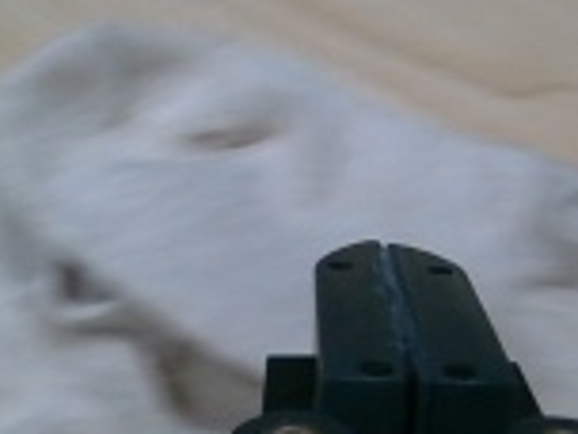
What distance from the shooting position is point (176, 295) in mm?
165

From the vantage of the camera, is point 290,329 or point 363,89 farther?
point 363,89

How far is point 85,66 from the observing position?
0.21 meters

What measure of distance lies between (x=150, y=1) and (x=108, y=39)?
1.7 centimetres

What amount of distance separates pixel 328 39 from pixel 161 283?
83 mm

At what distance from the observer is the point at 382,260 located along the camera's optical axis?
0.11m

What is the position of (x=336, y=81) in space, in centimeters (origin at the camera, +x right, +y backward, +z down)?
(1.2, -20.4, -3.2)

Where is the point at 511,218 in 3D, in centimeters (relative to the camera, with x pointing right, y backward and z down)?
(4.7, -17.4, 0.1)

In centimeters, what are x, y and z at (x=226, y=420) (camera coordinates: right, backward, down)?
(-1.1, -14.8, 3.7)

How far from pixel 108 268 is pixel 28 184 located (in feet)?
0.11

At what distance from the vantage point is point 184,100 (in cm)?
20.4

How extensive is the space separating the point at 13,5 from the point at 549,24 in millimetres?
143

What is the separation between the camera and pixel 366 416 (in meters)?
0.08

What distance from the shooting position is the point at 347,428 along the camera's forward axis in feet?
0.23

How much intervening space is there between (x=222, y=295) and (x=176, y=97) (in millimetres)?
61

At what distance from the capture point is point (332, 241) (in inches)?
6.83

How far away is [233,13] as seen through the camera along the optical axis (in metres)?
0.22

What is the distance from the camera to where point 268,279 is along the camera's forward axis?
0.17m

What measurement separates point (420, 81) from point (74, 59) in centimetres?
8.8
